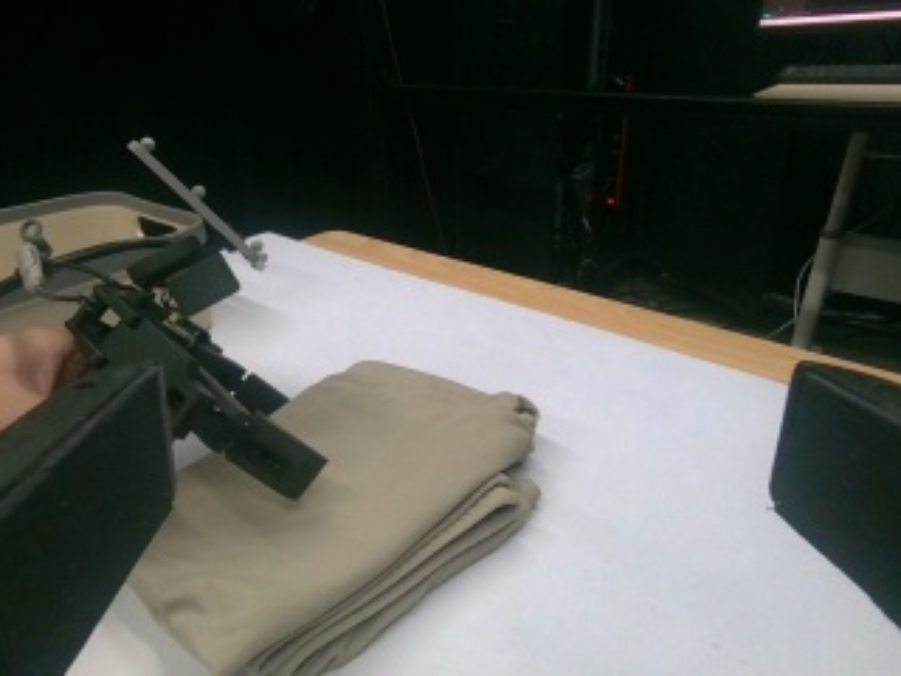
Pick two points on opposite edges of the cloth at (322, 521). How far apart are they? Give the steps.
Actual span ≈ 19.3 cm
Edges: (177, 634), (488, 395)
Apparent span = √((488 − 177)² + (634 − 395)²) = 392 px
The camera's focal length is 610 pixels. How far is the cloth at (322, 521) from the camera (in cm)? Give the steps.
Depth = focal length × actual span / apparent span = 610 × 19.3 / 392 = 30.0 cm
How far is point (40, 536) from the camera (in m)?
0.059
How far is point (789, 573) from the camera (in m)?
0.260
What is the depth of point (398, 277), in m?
0.587
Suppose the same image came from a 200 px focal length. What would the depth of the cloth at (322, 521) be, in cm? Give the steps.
Depth = focal length × actual span / apparent span = 200 × 19.3 / 392 = 9.8 cm
